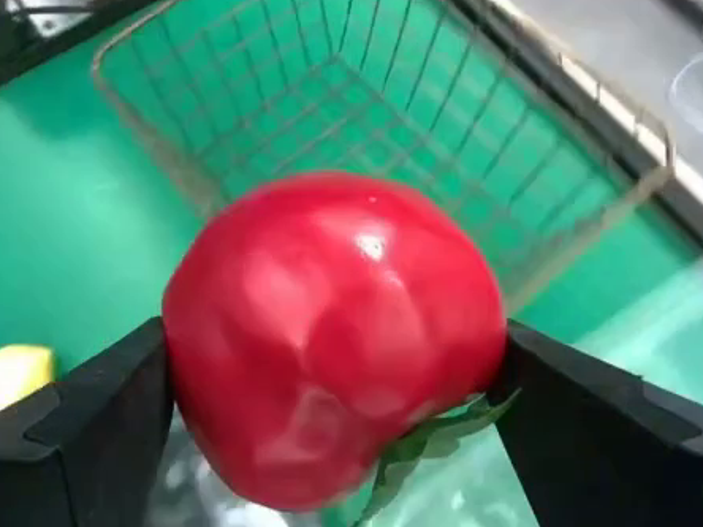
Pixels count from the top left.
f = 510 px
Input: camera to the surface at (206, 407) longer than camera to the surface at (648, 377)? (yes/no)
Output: no
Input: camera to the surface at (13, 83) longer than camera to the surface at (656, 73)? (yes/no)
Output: no
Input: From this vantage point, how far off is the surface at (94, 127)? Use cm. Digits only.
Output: 43.8
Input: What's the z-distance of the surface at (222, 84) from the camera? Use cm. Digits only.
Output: 44.9
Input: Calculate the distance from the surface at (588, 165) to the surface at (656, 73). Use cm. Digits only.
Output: 128.9
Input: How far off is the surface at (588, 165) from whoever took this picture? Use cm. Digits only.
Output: 42.1
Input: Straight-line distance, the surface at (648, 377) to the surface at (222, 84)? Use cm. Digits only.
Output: 39.9
